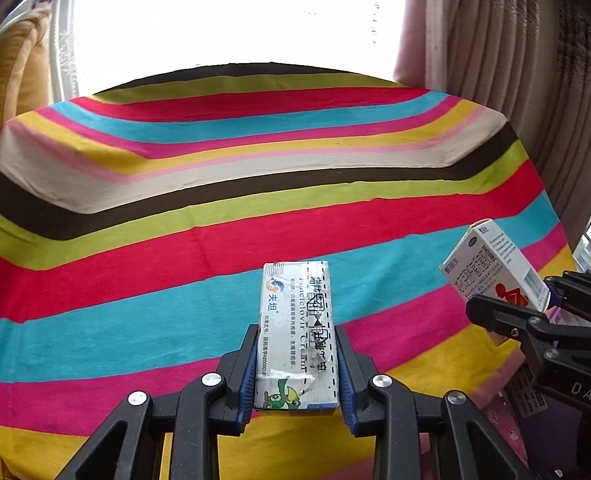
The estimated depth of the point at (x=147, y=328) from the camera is 12.7 cm.
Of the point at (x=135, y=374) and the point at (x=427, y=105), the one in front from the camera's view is the point at (x=135, y=374).
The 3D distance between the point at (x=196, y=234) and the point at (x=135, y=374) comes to 11.5 cm.
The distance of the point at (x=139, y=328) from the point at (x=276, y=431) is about 10.0 cm.
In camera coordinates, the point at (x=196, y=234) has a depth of 19.0 cm.
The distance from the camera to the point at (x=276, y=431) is 9.2 cm.
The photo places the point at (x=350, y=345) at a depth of 9.3 cm.
